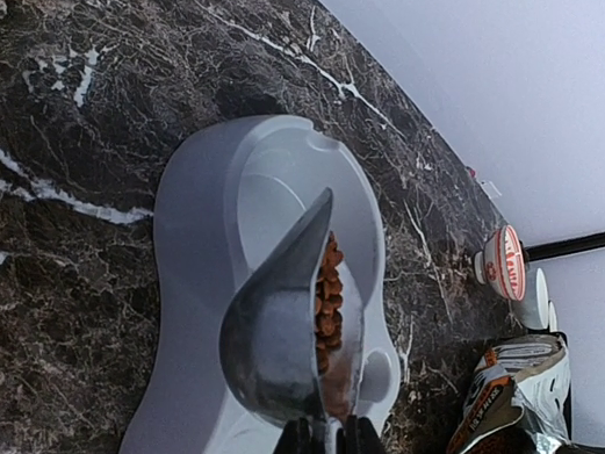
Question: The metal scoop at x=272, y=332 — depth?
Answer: The camera is 10.1 cm from the metal scoop at x=272, y=332.

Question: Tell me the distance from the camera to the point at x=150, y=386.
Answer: 18.2 cm or so.

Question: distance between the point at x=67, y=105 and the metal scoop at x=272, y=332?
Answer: It comes to 16.7 cm.

